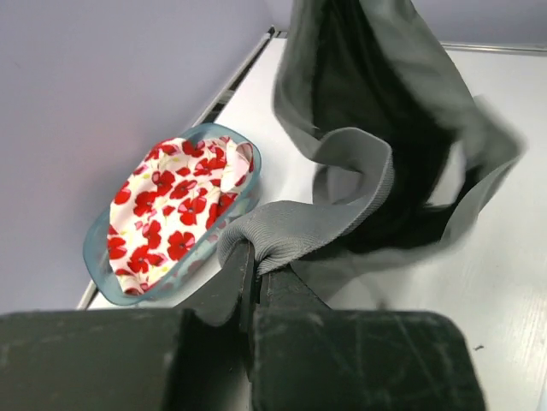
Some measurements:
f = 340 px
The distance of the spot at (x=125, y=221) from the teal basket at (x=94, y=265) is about 0.108 meters.
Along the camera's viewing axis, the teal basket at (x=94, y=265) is 0.601 meters out.
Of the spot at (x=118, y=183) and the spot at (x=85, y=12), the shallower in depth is the spot at (x=85, y=12).
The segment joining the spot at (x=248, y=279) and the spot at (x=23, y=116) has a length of 0.594 meters.
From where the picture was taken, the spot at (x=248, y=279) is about 0.097 meters away.
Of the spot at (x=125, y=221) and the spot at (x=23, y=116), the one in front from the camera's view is the spot at (x=23, y=116).
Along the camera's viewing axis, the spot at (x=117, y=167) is 0.678 meters out.
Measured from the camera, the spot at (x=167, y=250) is 0.627 meters away.
